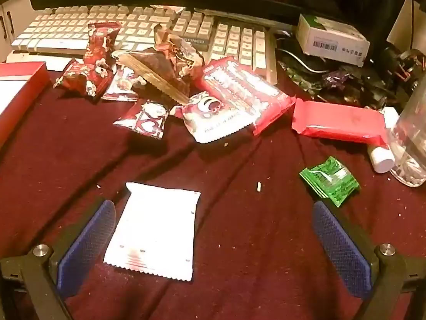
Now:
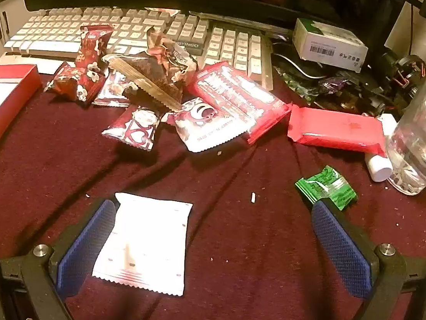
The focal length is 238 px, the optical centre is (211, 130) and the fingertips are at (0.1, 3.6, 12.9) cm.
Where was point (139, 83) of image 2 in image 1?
[147, 78]
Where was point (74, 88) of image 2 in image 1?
[83, 84]
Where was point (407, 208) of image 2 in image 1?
[409, 199]
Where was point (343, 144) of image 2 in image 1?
[346, 136]
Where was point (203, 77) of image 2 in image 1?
[209, 72]
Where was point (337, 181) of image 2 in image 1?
[340, 171]
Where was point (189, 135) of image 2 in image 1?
[196, 127]
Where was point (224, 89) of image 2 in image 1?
[230, 83]
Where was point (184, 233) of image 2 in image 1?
[193, 221]
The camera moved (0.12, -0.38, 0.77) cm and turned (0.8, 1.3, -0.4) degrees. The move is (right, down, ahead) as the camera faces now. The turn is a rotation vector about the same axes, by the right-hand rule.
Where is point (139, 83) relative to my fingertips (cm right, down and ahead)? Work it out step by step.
Same point in image 1: (147, 78)
Lens distortion: small
Without the rotation = (147, 78) rotated by (-0.8, -1.3, 0.4) degrees = (142, 81)
Disparity in x = 142 - 139 = 3 px, too small to triangulate
Estimated depth ≈ 20.3 cm
Right of the camera ≈ -6.5 cm
Down from the camera ≈ -4.1 cm
Offset = (right, down, depth) - fingertips = (-6.5, -4.1, 20.3) - (0.1, 3.6, 12.9) = (-6.6, -7.7, 7.4) cm
Is that point where the fingertips would close? no
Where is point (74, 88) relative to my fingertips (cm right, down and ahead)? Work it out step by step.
Same point in image 1: (83, 84)
Lens distortion: too large to triangulate
Estimated depth ≈ 22.4 cm
Right of the camera ≈ -14.8 cm
Down from the camera ≈ -4.5 cm
Offset = (right, down, depth) - fingertips = (-14.8, -4.5, 22.4) - (0.1, 3.6, 12.9) = (-14.9, -8.1, 9.5) cm
Is that point where the fingertips would close? no
